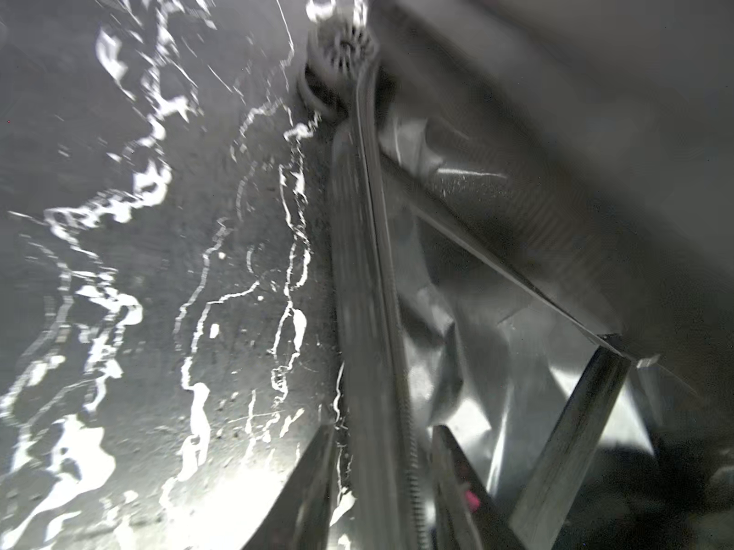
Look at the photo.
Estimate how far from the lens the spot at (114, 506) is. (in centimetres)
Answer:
Around 18.2 cm
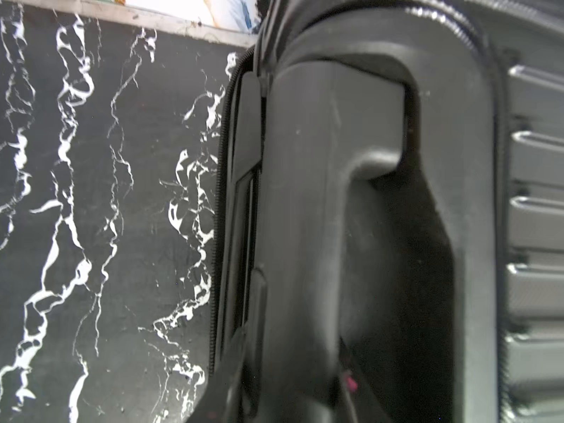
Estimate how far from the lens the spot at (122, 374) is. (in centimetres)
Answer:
Around 21.6 cm
